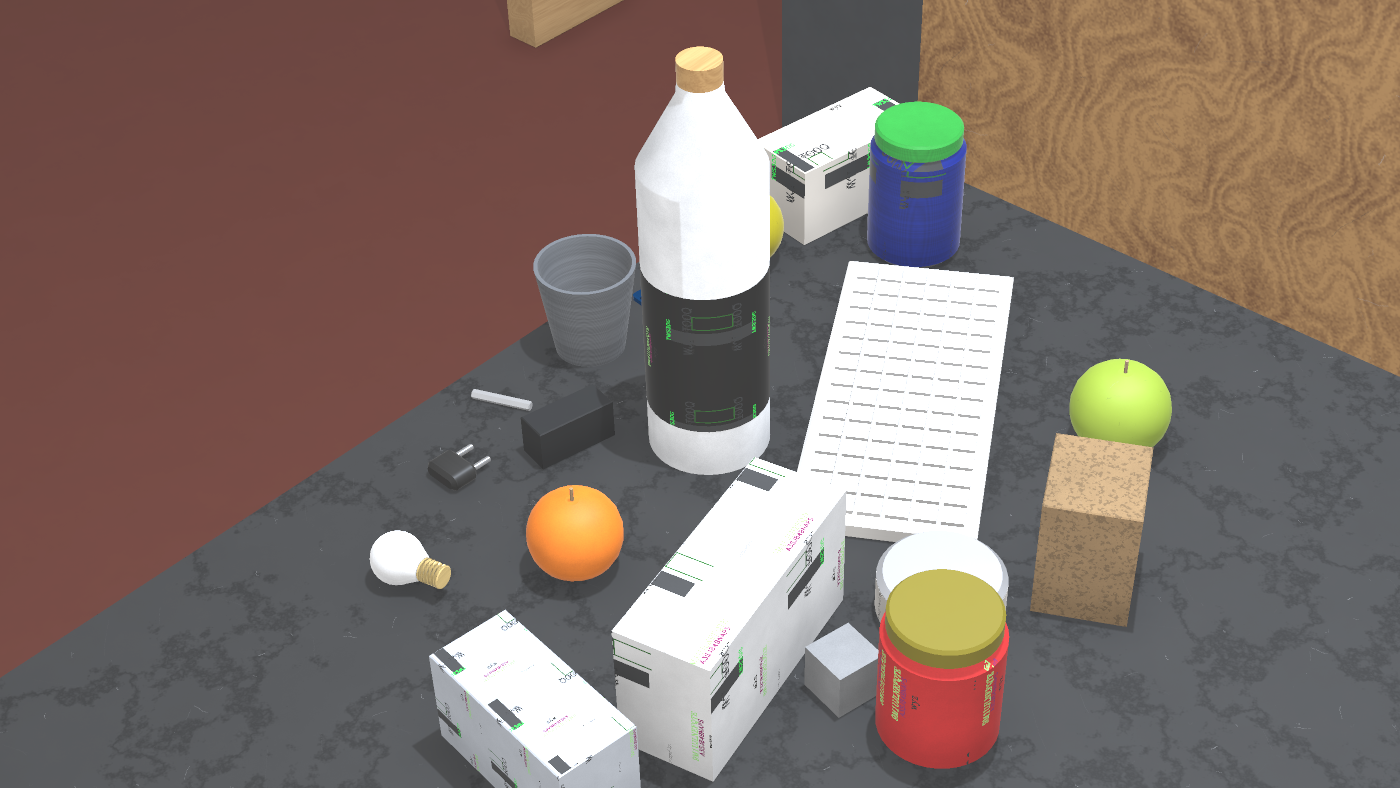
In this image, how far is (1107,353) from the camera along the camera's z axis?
152.1cm

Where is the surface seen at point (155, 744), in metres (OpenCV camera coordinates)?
(-0.337, 0.217, 1.247)

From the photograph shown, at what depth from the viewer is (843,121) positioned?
5.410 ft

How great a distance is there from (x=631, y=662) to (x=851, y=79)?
6.202ft

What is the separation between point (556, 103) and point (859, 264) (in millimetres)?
1707

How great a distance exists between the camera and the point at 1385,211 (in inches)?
62.17

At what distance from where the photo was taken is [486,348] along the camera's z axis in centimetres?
273.6

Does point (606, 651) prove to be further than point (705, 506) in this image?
No

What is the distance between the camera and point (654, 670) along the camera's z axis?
3.864 ft

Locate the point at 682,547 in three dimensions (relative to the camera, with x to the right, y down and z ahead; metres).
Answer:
(-0.011, 0.094, 1.228)

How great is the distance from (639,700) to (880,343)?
1.360 feet

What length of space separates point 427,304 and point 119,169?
0.625 m

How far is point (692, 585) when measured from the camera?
3.946ft

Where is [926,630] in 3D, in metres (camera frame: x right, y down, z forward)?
(0.131, 0.137, 1.164)

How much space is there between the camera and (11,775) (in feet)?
4.038

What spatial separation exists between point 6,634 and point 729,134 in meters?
1.422

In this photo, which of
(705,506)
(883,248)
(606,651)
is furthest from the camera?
(883,248)

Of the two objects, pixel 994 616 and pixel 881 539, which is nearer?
pixel 994 616

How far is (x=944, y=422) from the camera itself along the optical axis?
1438 mm

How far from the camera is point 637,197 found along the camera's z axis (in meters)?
1.316

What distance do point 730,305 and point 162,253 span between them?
178.7 cm

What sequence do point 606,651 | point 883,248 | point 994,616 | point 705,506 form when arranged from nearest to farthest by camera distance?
point 994,616 < point 606,651 < point 705,506 < point 883,248

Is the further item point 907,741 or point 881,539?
point 881,539
